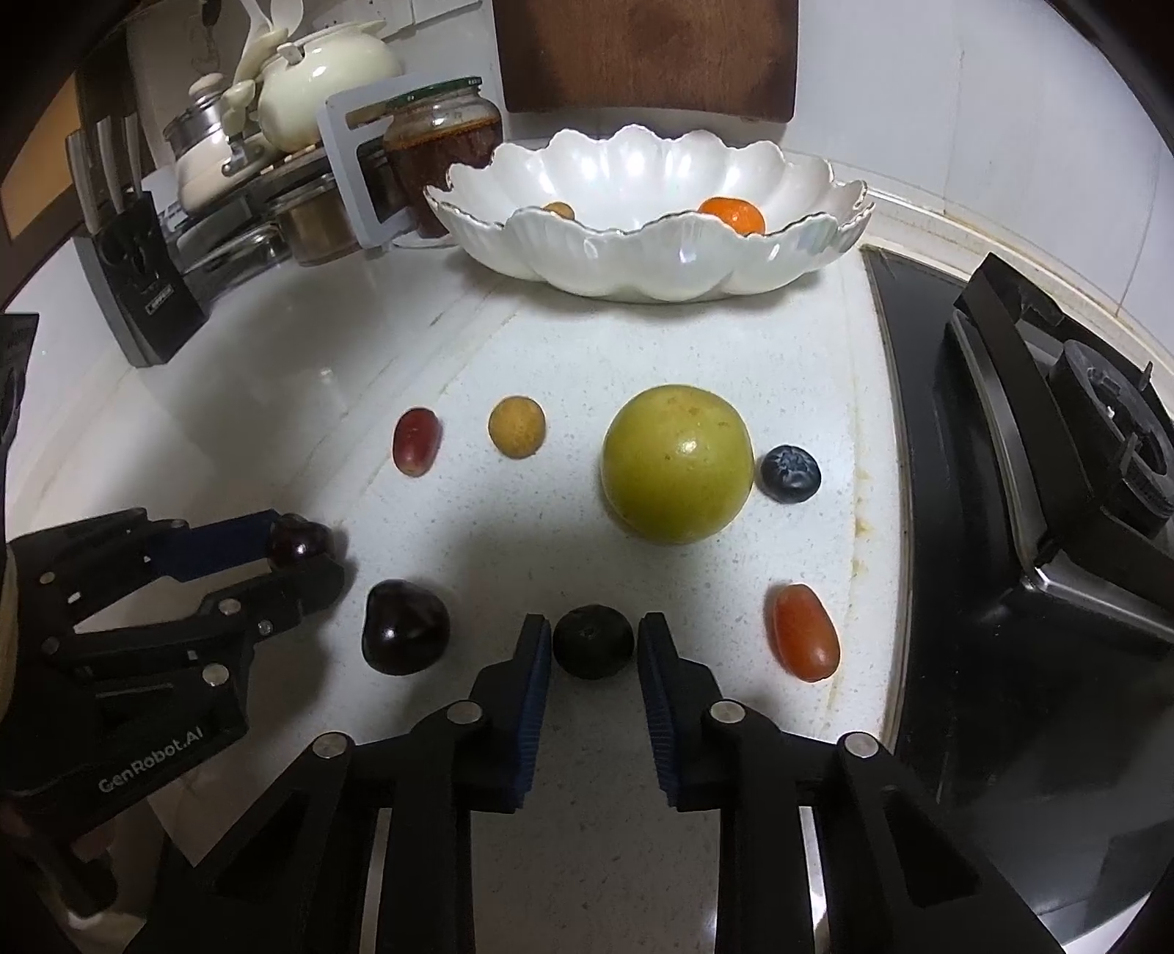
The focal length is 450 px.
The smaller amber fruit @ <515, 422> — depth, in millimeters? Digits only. 162
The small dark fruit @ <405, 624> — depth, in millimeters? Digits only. 116
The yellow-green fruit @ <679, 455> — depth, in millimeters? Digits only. 119
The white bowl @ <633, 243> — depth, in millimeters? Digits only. 161
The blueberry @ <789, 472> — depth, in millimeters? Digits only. 144
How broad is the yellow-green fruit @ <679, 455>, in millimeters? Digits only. 44
